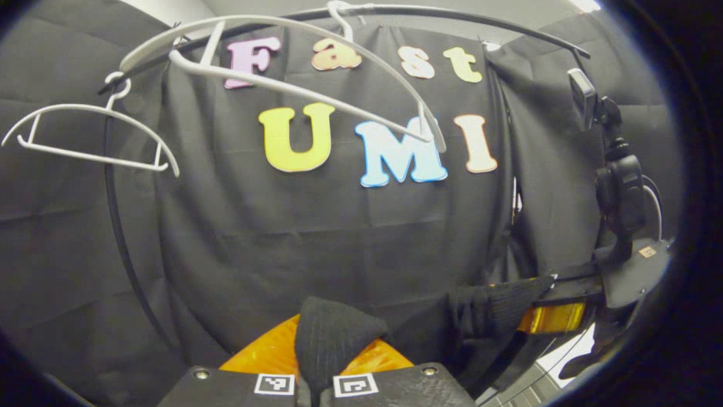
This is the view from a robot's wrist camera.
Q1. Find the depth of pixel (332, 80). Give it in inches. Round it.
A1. 33

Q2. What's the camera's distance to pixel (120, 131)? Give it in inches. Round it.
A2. 22

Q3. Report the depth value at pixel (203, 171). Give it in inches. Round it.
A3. 30

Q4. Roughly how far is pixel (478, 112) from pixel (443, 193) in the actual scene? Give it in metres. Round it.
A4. 0.40

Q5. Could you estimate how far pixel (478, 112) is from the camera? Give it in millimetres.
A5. 827

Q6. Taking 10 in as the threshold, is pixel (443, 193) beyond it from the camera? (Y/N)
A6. Y

